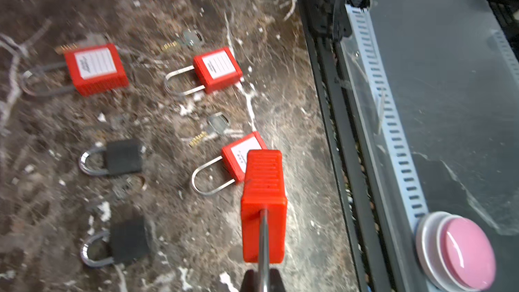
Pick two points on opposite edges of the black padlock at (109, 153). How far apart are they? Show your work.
Real size: about 3.0 cm
Opposite edges: (108, 142), (113, 175)
Size in the image = sqrt((113 - 108)^2 + (175 - 142)^2) = 33 px
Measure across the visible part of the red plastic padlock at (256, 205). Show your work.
Real size: about 2.0 cm
Opposite edges: (240, 205), (286, 207)
Size in the image = sqrt((286 - 240)^2 + (207 - 205)^2) = 46 px
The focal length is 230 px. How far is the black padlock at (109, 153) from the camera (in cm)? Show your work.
Depth = focal length * real size / size in the image = 230 * 3.0 / 33 = 20.9 cm
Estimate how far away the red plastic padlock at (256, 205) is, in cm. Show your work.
Depth = focal length * real size / size in the image = 230 * 2.0 / 46 = 10.0 cm
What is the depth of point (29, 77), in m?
0.230
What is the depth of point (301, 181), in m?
0.274
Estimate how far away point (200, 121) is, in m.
0.264
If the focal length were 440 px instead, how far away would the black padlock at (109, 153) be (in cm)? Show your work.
Depth = focal length * real size / size in the image = 440 * 3.0 / 33 = 40.0 cm
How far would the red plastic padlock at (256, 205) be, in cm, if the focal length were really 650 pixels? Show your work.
Depth = focal length * real size / size in the image = 650 * 2.0 / 46 = 28.3 cm
